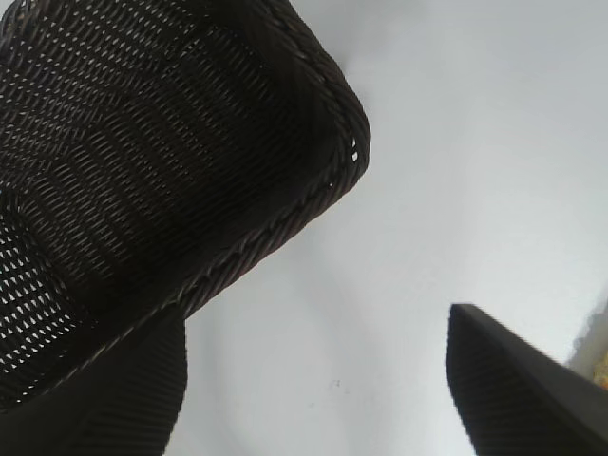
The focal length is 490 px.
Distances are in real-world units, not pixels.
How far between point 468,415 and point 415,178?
0.24 m

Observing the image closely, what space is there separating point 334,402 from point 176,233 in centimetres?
16.3

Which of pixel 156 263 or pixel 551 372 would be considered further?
pixel 156 263

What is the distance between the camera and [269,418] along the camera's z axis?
0.34 metres

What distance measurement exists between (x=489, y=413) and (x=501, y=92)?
275mm

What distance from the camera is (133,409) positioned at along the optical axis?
9.0 centimetres

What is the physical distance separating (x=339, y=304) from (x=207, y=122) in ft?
0.52

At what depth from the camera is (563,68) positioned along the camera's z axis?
32.1 cm

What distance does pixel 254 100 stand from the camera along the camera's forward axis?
1.110ft

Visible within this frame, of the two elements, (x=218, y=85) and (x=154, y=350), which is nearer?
(x=154, y=350)

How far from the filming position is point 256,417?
0.34 meters

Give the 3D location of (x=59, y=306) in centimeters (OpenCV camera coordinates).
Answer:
(-17.7, 6.3, 35.1)

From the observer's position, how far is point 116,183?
36.2 centimetres

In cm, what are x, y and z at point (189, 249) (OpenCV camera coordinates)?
(-8.3, 2.3, 34.5)

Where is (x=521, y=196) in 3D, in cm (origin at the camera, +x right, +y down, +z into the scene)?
(14.1, -1.4, 32.3)

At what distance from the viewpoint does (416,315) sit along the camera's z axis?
331 millimetres

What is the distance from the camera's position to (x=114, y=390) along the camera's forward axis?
0.08 m

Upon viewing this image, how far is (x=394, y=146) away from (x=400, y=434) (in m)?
0.20

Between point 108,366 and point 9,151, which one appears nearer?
point 108,366

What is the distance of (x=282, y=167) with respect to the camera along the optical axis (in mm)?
331

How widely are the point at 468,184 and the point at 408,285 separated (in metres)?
0.08
